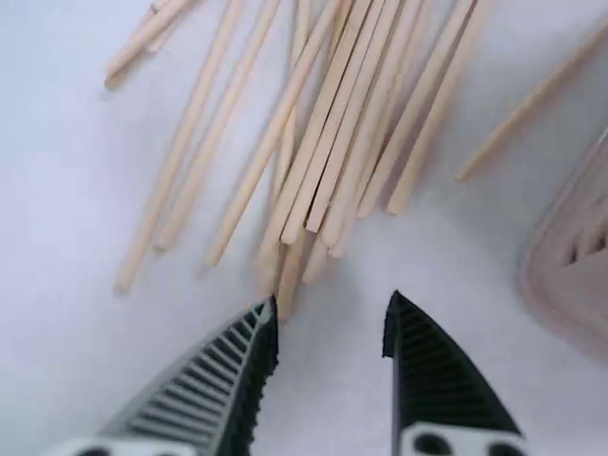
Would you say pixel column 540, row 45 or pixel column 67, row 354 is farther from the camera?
Pixel column 67, row 354 is deeper.
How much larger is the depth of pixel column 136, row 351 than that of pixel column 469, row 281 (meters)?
Looks like 0.03 m.
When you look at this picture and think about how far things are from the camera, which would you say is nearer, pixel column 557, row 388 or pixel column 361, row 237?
Pixel column 557, row 388 is nearer the lens.
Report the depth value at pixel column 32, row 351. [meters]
It's 0.19 m away.
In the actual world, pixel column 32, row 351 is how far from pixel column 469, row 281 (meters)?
I get 0.19 m.
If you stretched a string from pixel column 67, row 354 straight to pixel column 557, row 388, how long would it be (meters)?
It comes to 0.19 m.
